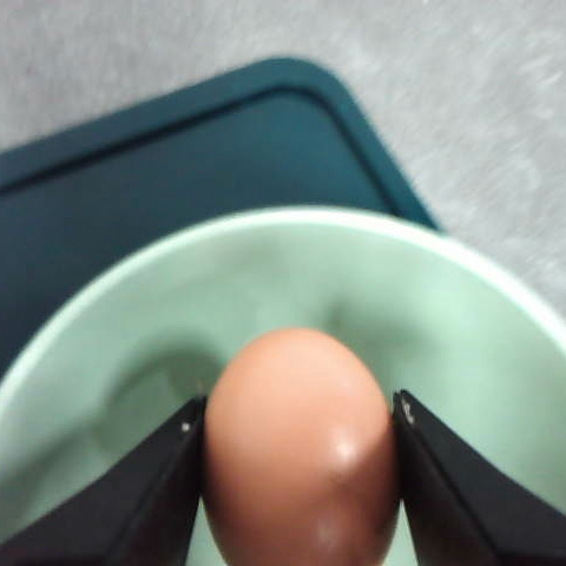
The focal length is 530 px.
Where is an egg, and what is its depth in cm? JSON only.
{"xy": [302, 466], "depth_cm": 9.9}
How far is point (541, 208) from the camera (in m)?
0.204
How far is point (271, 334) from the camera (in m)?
0.121
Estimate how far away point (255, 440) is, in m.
0.103
